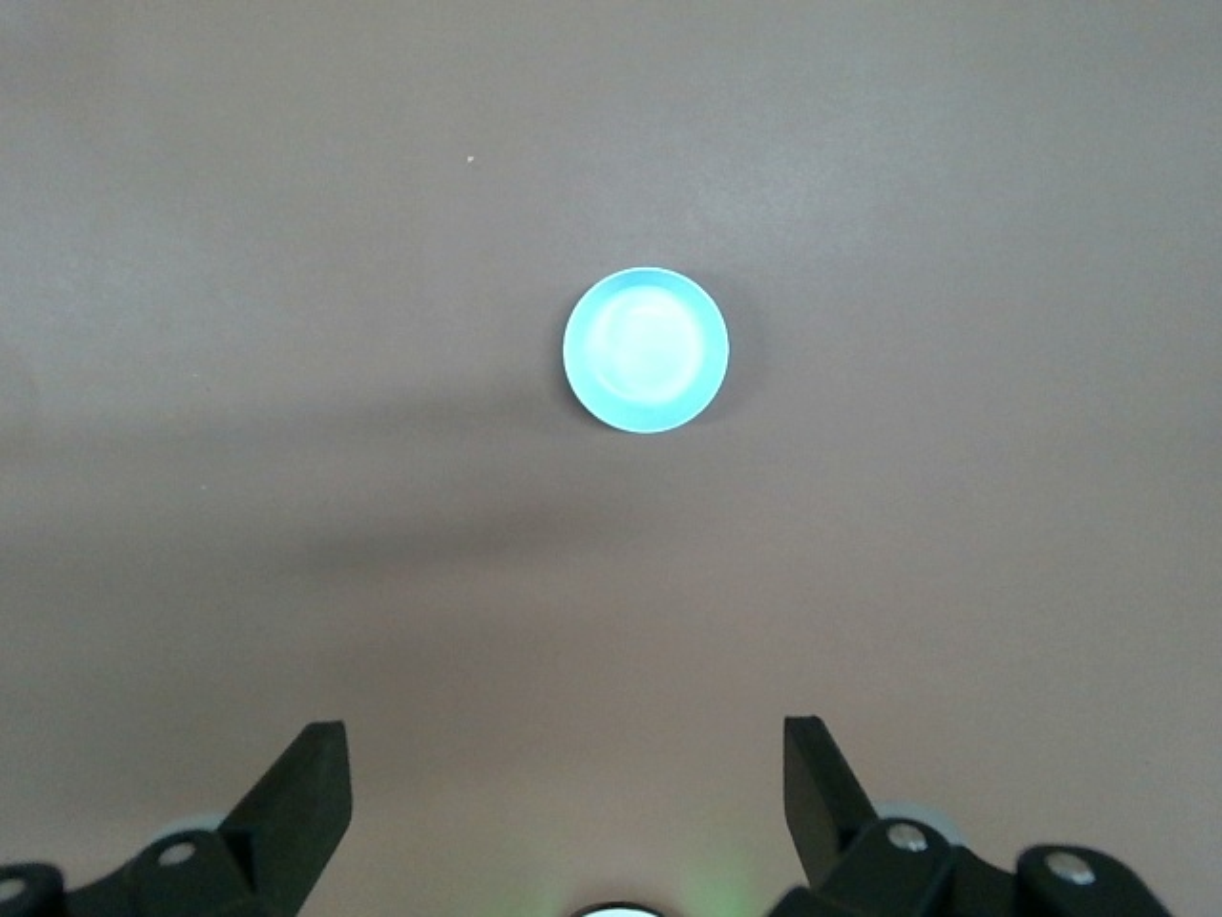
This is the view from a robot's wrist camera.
Input: Does a 6 cm opening suffice to grasp the blue bowl across its width? Answer in JSON.
Output: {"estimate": false}
